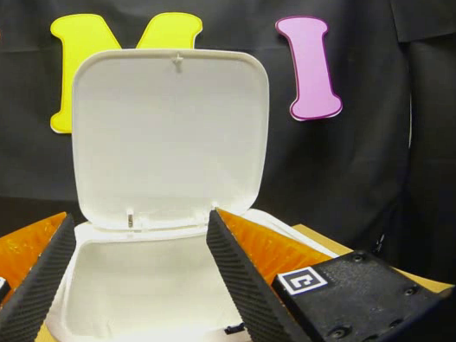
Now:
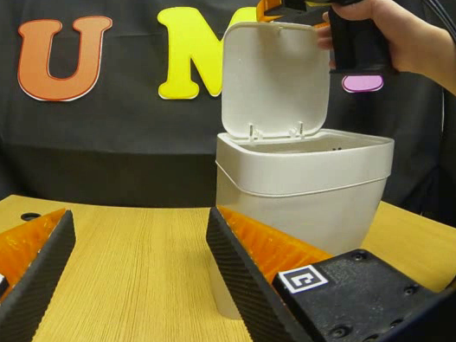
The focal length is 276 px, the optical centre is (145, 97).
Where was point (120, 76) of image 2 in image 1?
[6, 103]
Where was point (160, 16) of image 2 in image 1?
[54, 26]
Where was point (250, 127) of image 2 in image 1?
[124, 216]
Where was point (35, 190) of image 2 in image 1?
out of view
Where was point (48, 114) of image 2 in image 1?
out of view
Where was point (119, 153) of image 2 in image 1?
[7, 197]
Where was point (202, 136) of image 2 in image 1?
hidden
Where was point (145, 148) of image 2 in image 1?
[35, 192]
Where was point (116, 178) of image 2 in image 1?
[8, 224]
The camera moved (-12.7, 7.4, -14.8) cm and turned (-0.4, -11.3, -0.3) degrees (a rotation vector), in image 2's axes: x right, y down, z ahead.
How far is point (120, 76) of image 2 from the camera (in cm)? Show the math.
Same point in image 1: (6, 103)
Lens distortion: too large to triangulate
Depth ≈ 74.7 cm
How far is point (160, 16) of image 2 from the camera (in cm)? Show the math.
Same point in image 1: (54, 26)
Lens distortion: too large to triangulate
Depth ≈ 74.5 cm
